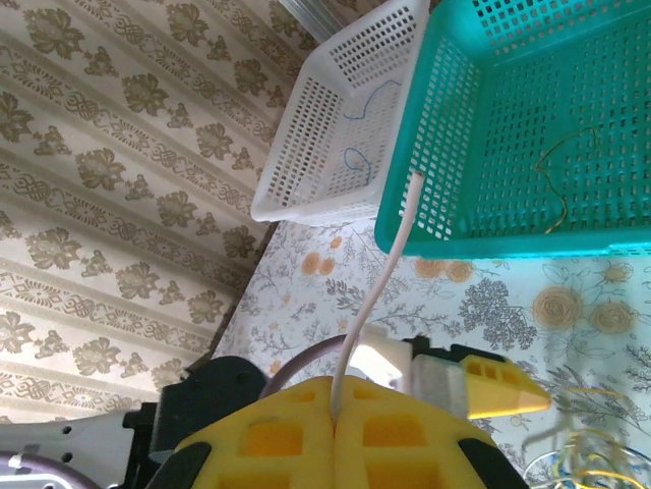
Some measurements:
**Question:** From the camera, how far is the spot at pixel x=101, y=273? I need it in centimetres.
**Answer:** 64.7

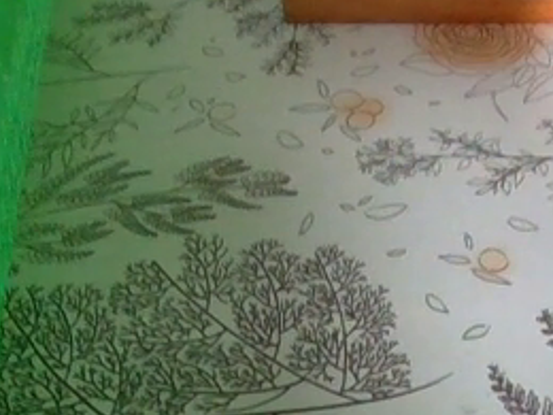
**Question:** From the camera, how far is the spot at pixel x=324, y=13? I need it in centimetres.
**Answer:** 27.2

